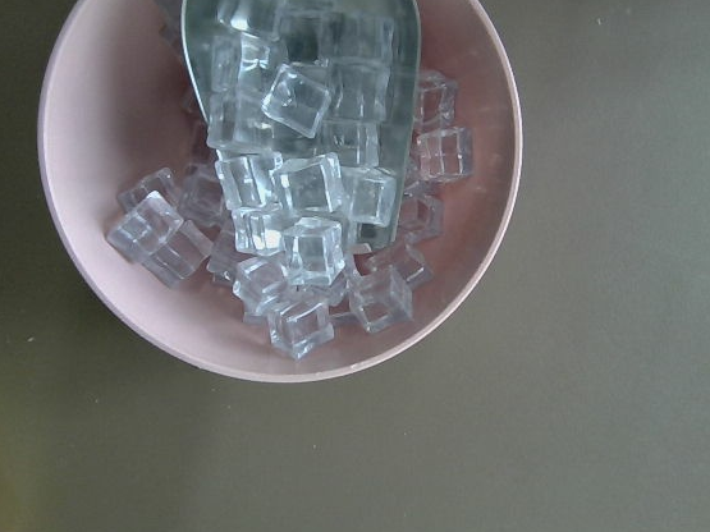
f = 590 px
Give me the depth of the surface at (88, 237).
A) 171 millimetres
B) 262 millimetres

B) 262 millimetres

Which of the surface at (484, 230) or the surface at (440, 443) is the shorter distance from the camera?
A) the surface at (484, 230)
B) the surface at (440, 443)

A) the surface at (484, 230)

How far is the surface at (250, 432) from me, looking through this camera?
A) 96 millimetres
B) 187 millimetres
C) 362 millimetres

C) 362 millimetres

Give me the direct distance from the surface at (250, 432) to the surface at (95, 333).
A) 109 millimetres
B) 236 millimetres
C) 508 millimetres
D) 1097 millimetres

A) 109 millimetres

